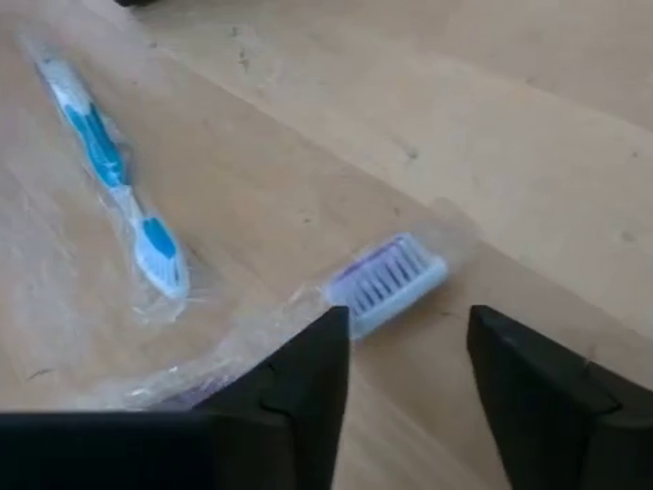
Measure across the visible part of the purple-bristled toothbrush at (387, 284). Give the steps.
Physical size: about 1.8 cm
Opposite edges: (366, 254), (405, 308)
Apparent size = sqrt((405 - 366)^2 + (308 - 254)^2) = 67 px
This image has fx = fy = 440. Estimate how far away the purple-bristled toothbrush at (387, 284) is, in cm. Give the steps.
Depth = focal length * physical size / apparent size = 440 * 1.8 / 67 = 11.8 cm
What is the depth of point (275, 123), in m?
0.149
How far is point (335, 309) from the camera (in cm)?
10.3
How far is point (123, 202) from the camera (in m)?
0.163
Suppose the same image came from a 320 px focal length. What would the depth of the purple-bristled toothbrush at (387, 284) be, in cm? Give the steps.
Depth = focal length * physical size / apparent size = 320 * 1.8 / 67 = 8.6 cm
